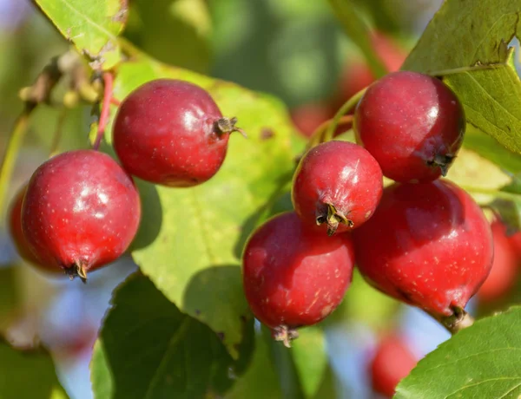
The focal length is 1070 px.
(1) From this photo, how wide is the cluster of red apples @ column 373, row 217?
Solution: About 4.8 centimetres
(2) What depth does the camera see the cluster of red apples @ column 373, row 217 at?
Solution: About 18.4 centimetres
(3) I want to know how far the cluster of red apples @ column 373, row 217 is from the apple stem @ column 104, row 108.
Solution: About 5.4 centimetres
